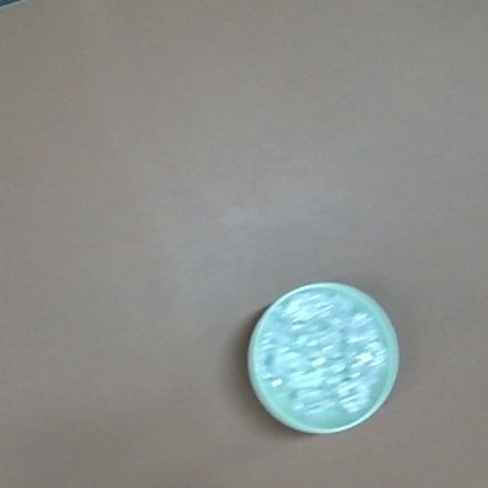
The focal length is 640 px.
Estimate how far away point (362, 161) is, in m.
0.639
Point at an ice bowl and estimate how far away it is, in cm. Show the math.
Location: (326, 359)
Opposite edges: (248, 358), (399, 358)
Size in pixels = 399 − 248 = 151 px
True size ≈ 13.7 cm
Distance = focal length × true size / size in pixels = 640 × 13.7 / 151 = 58.1 cm
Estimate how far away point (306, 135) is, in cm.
63.4
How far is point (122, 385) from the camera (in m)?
0.609
